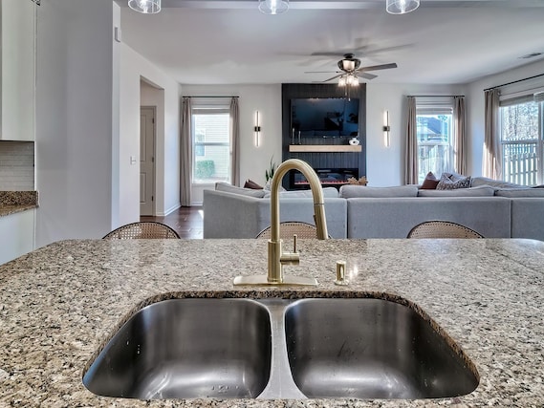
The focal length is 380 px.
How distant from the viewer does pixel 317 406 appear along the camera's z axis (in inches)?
18.7

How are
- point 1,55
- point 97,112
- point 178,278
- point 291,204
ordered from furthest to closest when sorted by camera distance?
point 291,204, point 97,112, point 1,55, point 178,278

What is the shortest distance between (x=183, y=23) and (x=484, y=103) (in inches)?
229

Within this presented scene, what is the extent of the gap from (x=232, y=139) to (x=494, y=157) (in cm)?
501

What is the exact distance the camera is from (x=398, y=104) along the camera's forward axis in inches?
308

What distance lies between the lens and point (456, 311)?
2.50 feet

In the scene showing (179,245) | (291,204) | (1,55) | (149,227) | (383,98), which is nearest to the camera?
(179,245)

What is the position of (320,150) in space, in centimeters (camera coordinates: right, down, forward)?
(99, -109, 764)

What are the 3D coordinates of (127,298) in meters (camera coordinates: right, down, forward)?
(-0.33, 0.21, 0.86)

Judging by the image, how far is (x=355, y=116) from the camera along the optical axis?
763 cm

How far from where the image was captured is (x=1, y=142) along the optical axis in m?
2.57

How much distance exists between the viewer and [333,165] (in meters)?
7.73

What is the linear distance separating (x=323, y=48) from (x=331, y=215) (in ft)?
9.58

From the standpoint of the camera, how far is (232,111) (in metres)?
7.80

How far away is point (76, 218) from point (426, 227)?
7.84 feet

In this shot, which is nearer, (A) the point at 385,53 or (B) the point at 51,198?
(B) the point at 51,198

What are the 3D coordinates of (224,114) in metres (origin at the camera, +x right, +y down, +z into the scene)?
(-1.01, -1.90, 7.99)

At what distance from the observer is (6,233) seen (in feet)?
7.63

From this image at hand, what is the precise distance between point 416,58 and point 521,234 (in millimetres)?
3424

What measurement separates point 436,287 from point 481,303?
123mm

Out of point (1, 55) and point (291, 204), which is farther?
point (291, 204)

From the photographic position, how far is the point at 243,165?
8.00 metres

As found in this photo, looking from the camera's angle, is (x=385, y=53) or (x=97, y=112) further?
(x=385, y=53)
